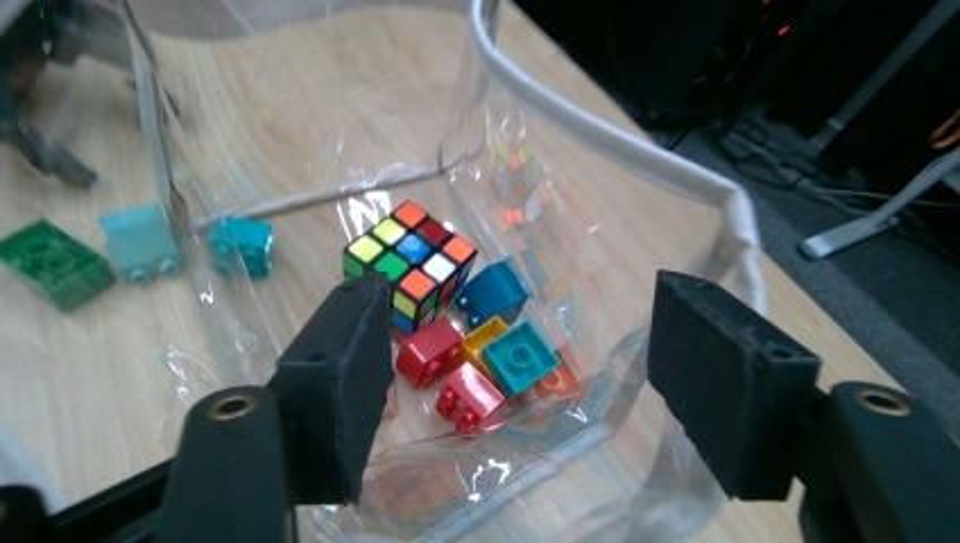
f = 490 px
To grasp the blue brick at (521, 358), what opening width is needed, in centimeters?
~3.4 cm
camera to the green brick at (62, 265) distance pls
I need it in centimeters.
~26.9 cm
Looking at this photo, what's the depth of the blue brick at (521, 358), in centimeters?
~27.9 cm
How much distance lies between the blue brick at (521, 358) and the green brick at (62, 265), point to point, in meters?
~0.259 m
